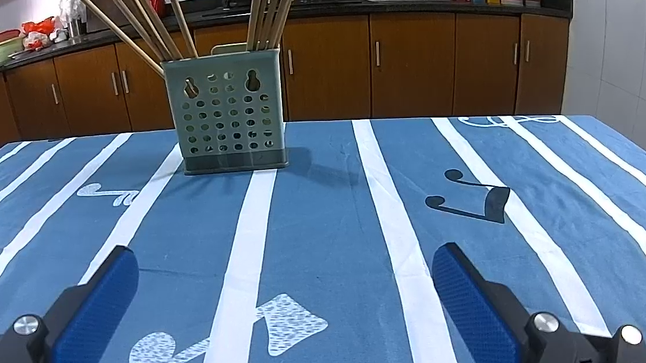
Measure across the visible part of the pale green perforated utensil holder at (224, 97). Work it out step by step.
Physical size ~ 12.7 cm
Edge pixels: (172, 113), (281, 103)
Apparent size = sqrt((281 - 172)**2 + (113 - 103)**2) = 109 px
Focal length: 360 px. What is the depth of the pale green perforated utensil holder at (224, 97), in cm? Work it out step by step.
Distance from the camera = focal length * physical size / apparent size = 360 * 12.7 / 109 = 41.9 cm
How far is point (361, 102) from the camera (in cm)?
158.0
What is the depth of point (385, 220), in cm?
31.8
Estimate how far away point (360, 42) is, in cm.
146.6
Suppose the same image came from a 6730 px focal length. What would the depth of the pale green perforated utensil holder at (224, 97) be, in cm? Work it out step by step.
Distance from the camera = focal length * physical size / apparent size = 6730 * 12.7 / 109 = 784.1 cm
